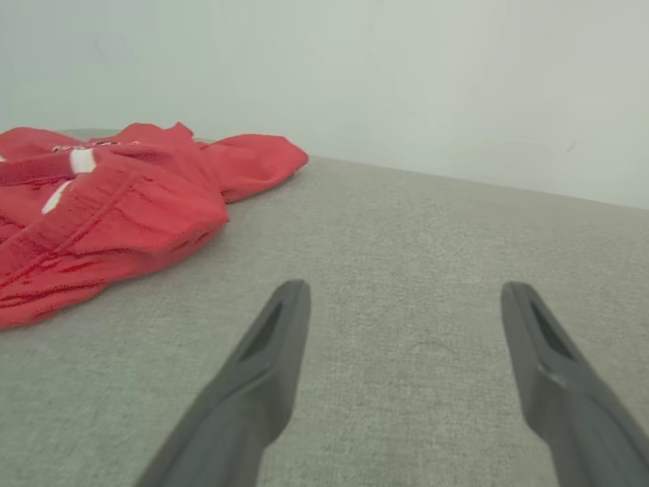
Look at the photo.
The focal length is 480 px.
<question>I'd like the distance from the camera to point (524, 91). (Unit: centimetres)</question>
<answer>56.7</answer>
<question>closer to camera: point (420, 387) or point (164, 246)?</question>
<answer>point (420, 387)</answer>
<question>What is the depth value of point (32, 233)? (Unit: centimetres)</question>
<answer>24.8</answer>
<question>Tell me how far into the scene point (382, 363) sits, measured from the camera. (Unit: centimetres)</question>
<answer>22.1</answer>
